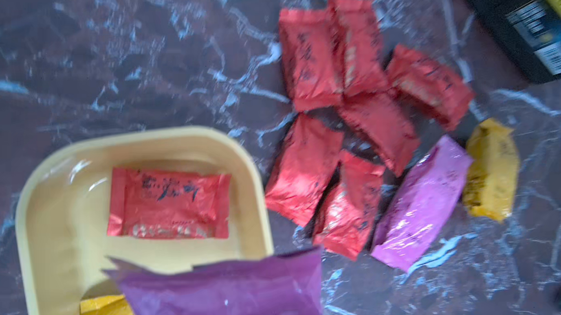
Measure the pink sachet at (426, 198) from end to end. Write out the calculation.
Actual size ≈ 14.3 cm
Edges: (387, 264), (458, 145)
Size in pixels = √((458 - 387)² + (264 - 145)²) = 139 px
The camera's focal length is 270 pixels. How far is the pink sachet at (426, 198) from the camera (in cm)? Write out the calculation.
Depth = focal length · actual size / size in pixels = 270 · 14.3 / 139 = 27.8 cm
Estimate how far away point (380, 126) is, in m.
0.29
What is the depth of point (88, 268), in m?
0.23
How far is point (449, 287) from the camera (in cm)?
33.4
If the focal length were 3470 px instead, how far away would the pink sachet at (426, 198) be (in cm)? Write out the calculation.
Depth = focal length · actual size / size in pixels = 3470 · 14.3 / 139 = 357.0 cm
